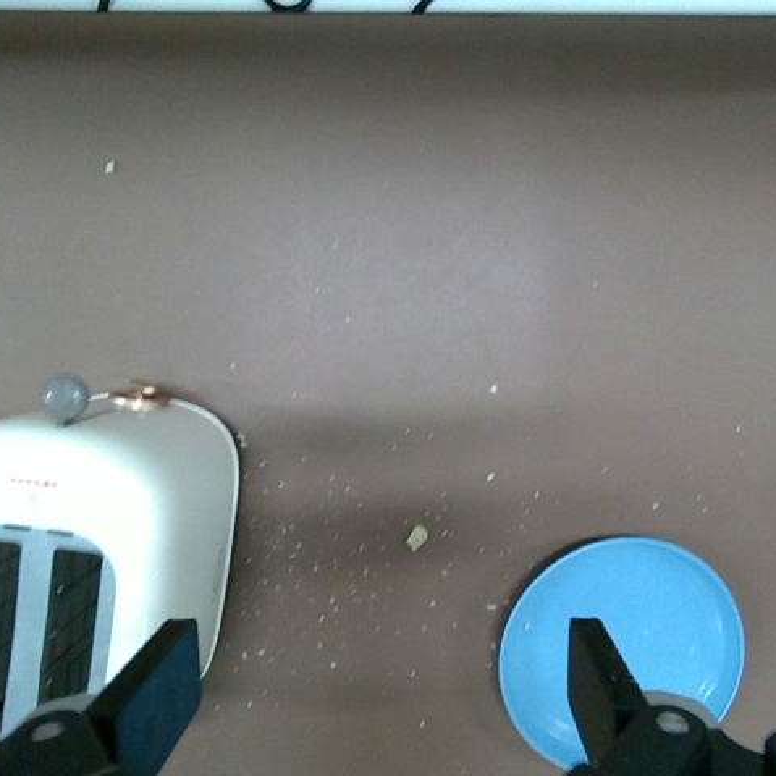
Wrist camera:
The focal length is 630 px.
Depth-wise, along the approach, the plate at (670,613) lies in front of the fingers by 0.33 meters.
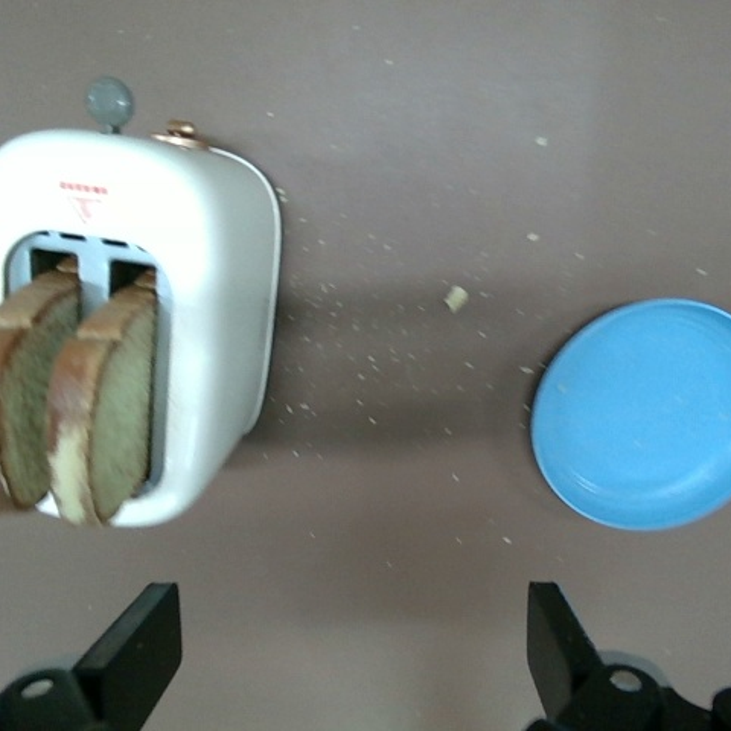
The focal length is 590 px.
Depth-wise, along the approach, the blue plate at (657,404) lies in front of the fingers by 0.33 meters.
